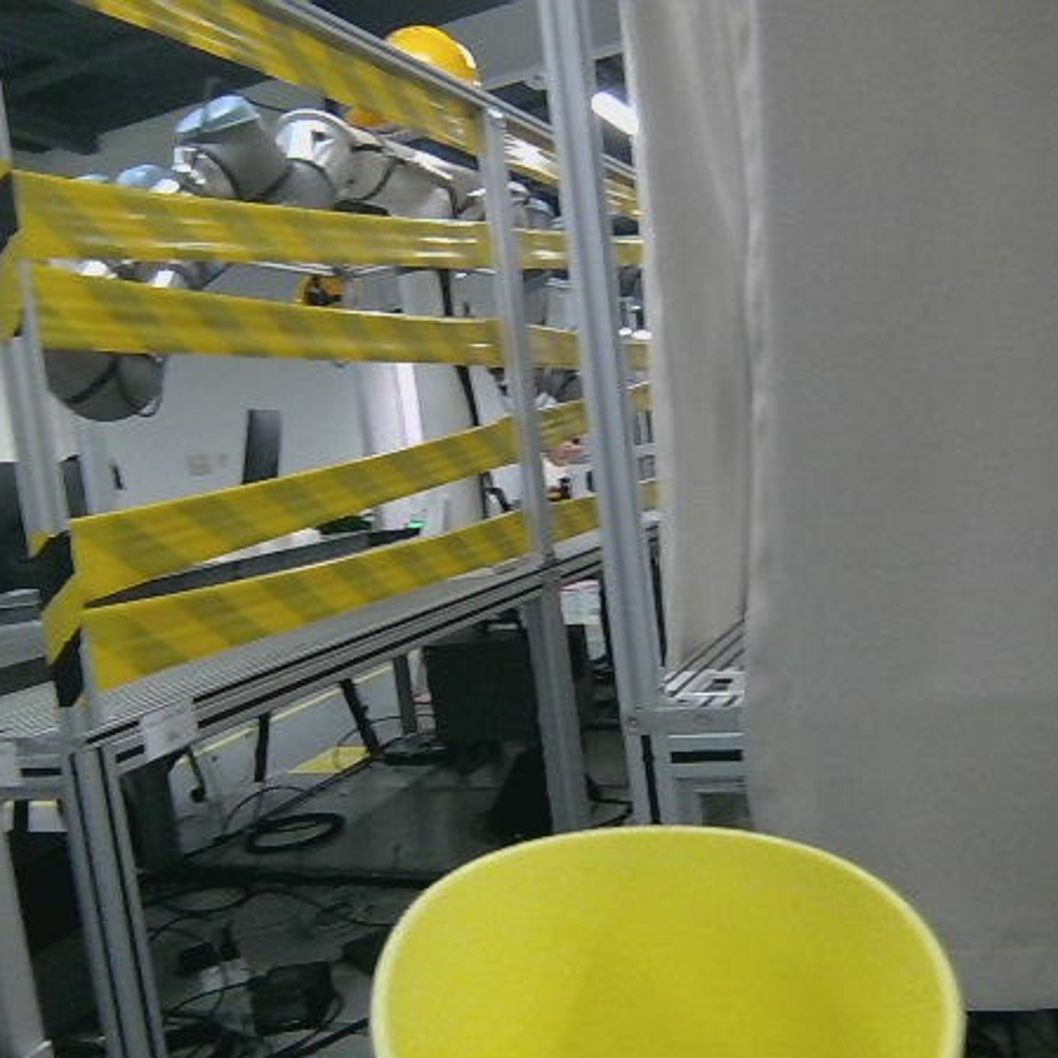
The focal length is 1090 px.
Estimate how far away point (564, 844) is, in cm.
16.4
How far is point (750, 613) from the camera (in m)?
0.86
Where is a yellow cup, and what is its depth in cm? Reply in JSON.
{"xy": [818, 976], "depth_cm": 15.2}
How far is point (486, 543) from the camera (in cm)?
208.6
